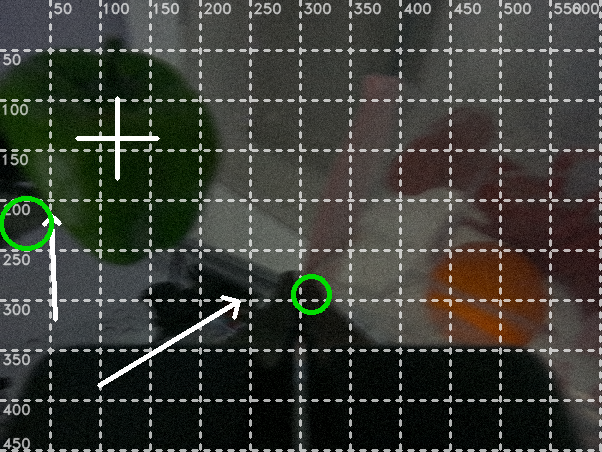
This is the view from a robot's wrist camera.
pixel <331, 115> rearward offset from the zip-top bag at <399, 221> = 15.3 cm.
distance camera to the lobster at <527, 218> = 26.9 cm.
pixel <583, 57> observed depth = 26.3 cm.
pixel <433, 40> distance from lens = 33.1 cm.
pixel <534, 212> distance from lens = 26.9 cm.
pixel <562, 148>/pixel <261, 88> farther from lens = Pixel <261, 88>.
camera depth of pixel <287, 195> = 43.6 cm.
